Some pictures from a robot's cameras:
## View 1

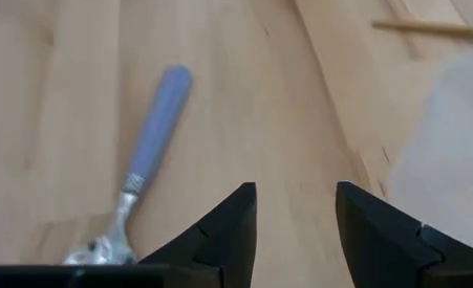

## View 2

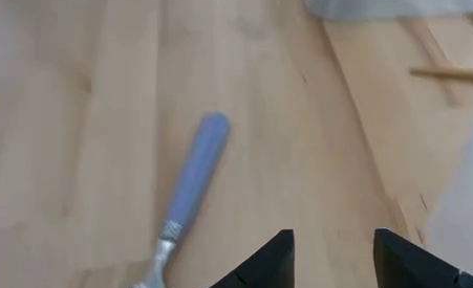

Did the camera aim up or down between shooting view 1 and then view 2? up
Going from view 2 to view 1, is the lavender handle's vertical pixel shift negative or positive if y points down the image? negative
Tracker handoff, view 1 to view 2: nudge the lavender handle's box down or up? down
